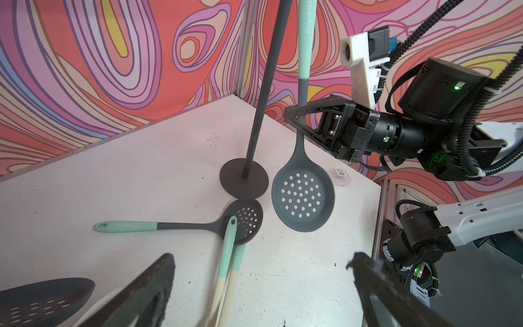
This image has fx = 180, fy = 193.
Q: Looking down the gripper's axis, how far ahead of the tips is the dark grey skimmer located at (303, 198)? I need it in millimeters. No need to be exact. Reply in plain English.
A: Close to 172 millimeters.
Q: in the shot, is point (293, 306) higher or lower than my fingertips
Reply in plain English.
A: Point (293, 306) is lower in the shot.
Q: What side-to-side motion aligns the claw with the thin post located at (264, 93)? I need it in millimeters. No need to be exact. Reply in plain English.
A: I'd say 3 millimeters to the right.
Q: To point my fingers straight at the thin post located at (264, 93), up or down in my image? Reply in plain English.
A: Go up.
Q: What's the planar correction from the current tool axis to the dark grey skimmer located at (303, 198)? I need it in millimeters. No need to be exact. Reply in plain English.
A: Move the gripper 64 millimeters to the right and 93 millimeters down.
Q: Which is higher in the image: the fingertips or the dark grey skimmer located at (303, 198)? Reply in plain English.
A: In the image, the dark grey skimmer located at (303, 198) appears higher than the fingertips.
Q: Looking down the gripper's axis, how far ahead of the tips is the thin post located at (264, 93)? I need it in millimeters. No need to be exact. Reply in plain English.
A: 305 millimeters.
